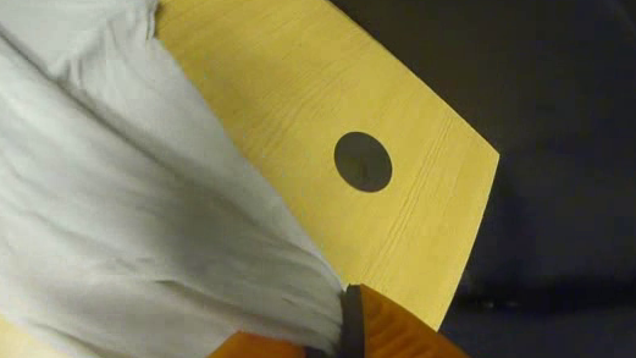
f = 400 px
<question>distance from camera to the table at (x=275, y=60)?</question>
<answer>Approx. 280 millimeters</answer>
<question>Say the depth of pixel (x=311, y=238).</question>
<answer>Approx. 237 millimeters</answer>
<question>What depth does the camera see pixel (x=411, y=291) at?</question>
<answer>Approx. 256 millimeters</answer>
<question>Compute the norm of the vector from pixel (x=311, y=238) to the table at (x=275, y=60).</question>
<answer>Approx. 151 millimeters</answer>
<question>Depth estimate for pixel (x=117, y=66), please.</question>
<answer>Approx. 213 millimeters</answer>
